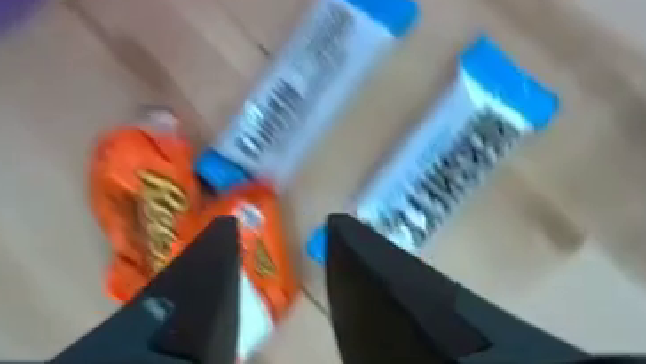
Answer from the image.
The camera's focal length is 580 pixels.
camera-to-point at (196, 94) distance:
9 inches.
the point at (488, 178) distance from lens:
8 inches.
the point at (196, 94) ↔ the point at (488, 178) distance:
4 inches.
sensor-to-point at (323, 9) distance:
8 inches.
